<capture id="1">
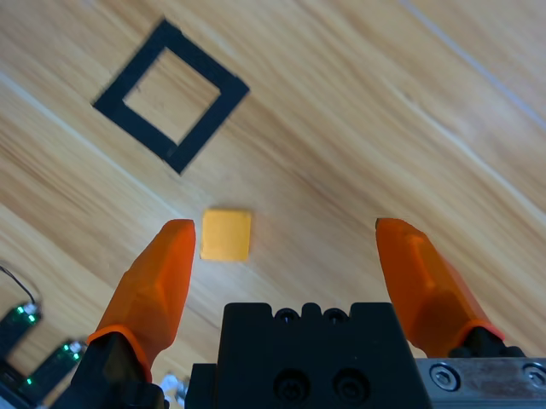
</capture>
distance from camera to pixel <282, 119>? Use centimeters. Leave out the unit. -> 30.7
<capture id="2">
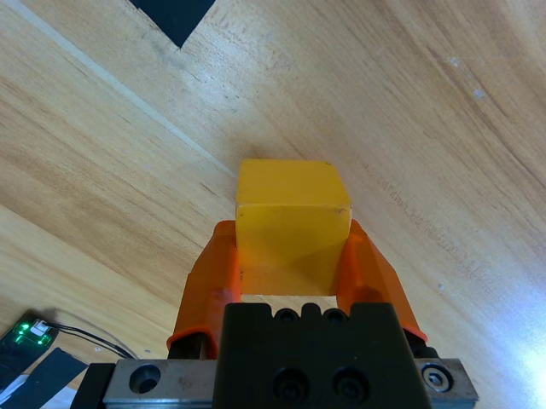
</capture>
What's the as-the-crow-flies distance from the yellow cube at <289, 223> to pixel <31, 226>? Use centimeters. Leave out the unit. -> 14.3
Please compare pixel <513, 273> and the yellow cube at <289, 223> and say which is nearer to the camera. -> yellow cube at <289, 223>
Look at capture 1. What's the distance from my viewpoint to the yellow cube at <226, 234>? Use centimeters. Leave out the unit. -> 26.8
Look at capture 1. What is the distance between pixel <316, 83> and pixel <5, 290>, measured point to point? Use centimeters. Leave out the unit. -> 33.9
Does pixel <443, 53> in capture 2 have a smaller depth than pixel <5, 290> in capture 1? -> Yep
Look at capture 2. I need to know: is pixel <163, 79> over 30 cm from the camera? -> Nope
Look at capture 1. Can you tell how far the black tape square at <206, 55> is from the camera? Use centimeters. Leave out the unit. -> 30.3
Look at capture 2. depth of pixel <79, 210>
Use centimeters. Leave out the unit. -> 16.9
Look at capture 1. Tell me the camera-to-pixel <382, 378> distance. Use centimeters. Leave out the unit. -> 6.5
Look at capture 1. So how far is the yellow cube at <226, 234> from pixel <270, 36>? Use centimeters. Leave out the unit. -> 18.7
